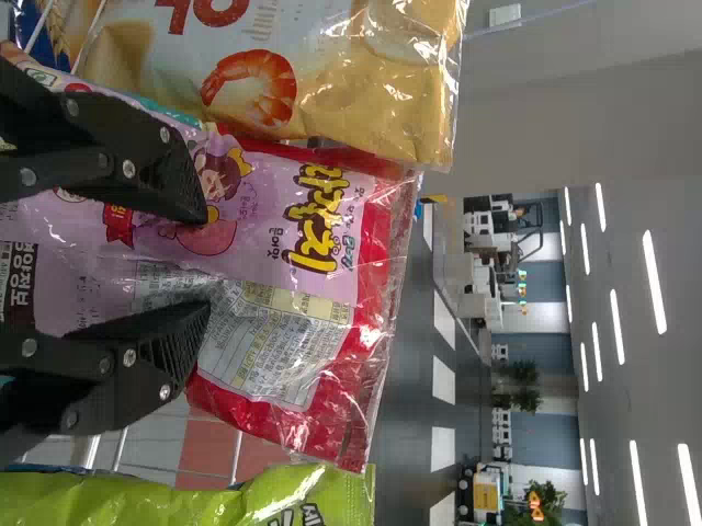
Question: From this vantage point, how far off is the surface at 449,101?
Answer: It's 22 cm away.

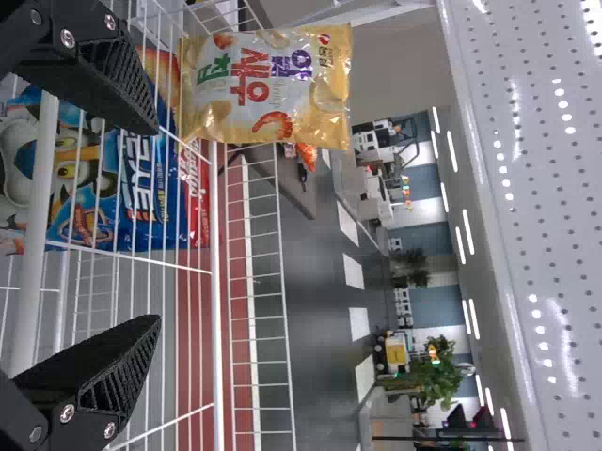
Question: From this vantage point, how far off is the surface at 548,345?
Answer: It's 37 cm away.

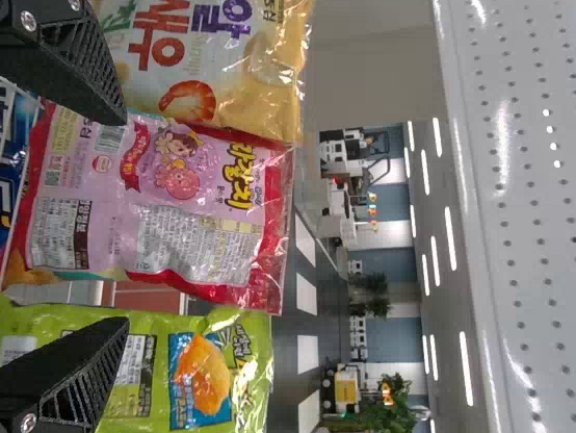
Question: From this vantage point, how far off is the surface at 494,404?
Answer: It's 29 cm away.

